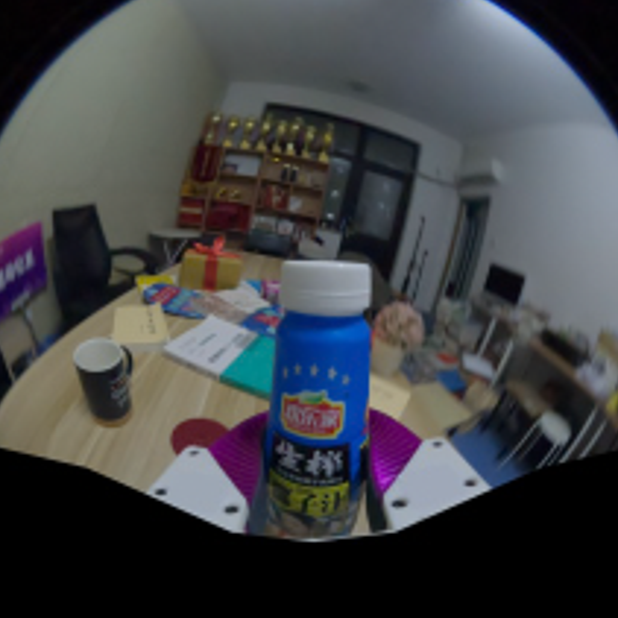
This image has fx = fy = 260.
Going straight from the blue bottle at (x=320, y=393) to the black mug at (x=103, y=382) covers 1.0 feet.
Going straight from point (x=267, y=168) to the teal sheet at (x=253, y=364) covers 10.3 feet.
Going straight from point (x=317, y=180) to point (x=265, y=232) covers 4.2 feet.
